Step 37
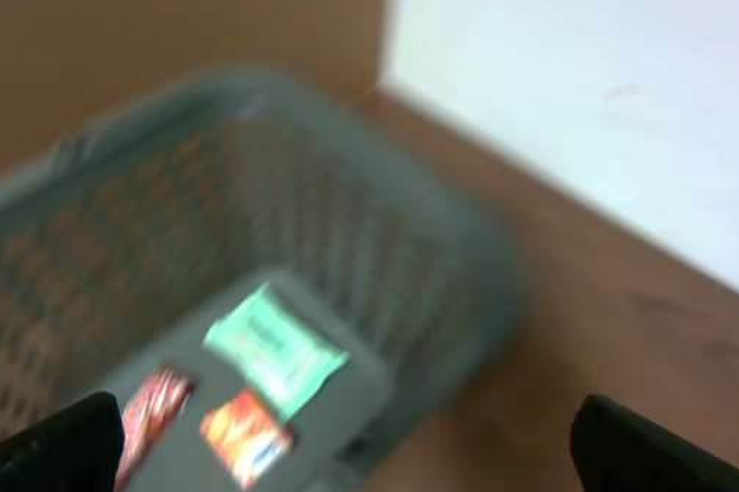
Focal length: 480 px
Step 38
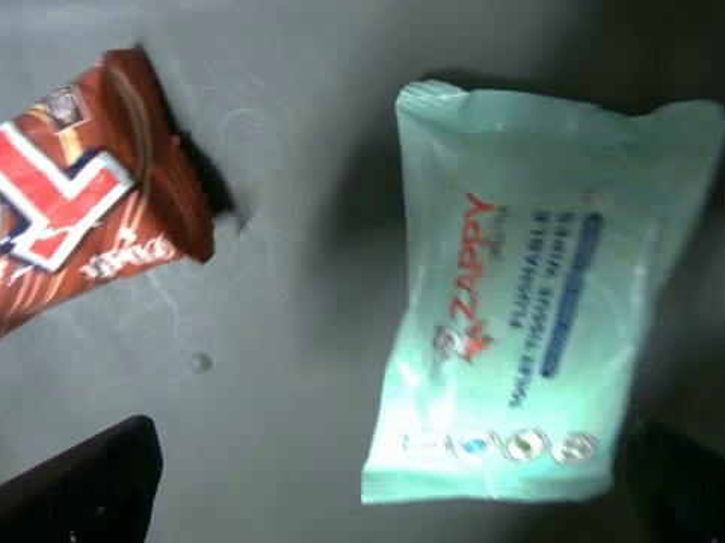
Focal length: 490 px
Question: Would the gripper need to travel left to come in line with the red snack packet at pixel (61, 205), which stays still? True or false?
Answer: True.

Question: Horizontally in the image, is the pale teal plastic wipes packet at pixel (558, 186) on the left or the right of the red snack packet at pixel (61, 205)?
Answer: right

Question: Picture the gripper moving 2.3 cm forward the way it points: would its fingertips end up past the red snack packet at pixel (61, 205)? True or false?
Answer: False.

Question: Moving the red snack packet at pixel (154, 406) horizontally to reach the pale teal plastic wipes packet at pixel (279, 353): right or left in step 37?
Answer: right

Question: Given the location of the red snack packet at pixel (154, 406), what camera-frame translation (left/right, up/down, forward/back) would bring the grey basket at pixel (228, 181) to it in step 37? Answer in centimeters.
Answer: 7.5 to the left, then 21.4 down, then 1.1 forward

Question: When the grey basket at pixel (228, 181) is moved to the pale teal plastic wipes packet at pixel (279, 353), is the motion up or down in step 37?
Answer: down

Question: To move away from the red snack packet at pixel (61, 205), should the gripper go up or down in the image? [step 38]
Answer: down

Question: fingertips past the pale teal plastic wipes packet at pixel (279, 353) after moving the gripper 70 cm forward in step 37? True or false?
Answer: True.

